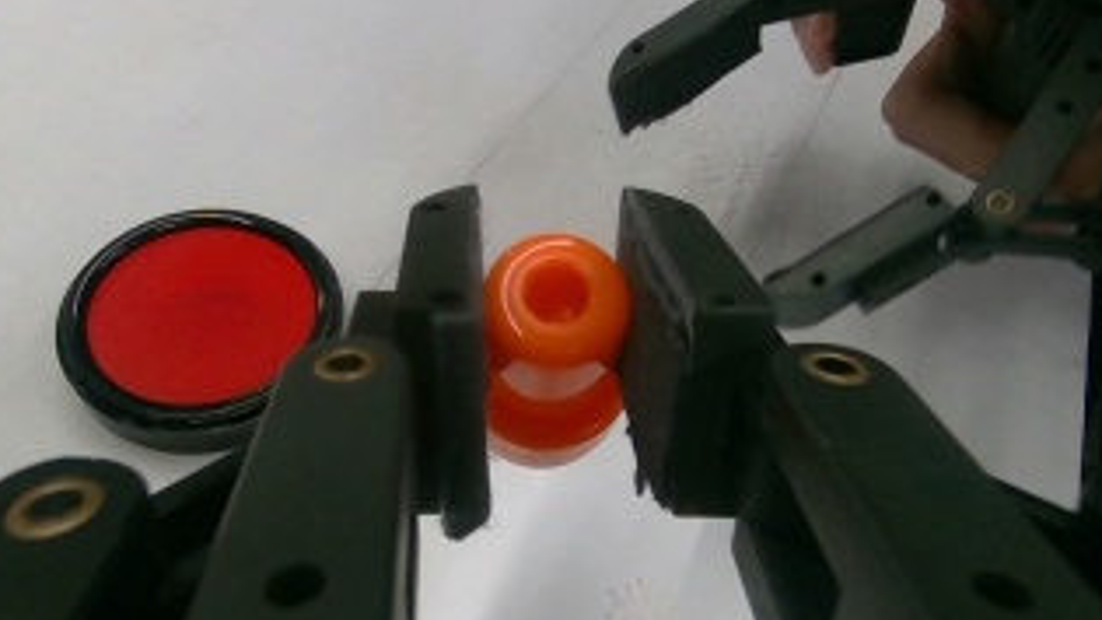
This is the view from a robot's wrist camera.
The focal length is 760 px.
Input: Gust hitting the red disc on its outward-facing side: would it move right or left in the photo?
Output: right
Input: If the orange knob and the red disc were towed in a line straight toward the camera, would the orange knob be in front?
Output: yes
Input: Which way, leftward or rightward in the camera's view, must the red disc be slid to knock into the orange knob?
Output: rightward
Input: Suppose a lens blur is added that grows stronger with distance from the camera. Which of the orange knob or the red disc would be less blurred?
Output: the orange knob
